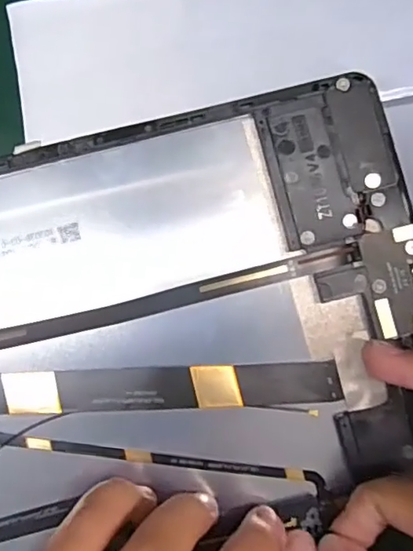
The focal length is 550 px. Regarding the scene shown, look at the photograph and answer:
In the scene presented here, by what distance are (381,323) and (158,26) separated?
0.526ft

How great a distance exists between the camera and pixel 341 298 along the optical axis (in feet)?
0.659

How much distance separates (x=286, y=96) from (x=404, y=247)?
6.7cm

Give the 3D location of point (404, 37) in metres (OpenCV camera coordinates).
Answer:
(0.082, -0.101, 0.229)

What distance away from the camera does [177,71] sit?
24.5 cm

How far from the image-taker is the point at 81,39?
9.35 inches

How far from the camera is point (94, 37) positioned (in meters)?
0.239

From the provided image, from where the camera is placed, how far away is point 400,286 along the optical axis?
20.1 cm

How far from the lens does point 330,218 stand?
19.8 cm

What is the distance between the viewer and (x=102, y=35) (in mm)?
239

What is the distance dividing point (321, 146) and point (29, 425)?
141 millimetres

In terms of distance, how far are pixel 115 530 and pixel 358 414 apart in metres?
0.089

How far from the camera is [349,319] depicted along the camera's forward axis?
20.2 cm

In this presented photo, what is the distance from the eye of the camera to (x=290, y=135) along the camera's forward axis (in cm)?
19.3

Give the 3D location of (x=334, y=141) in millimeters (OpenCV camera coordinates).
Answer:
(44, -49, 195)

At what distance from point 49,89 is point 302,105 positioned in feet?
0.382

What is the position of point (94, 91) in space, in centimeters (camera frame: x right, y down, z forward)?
(-5.2, -8.7, 24.1)
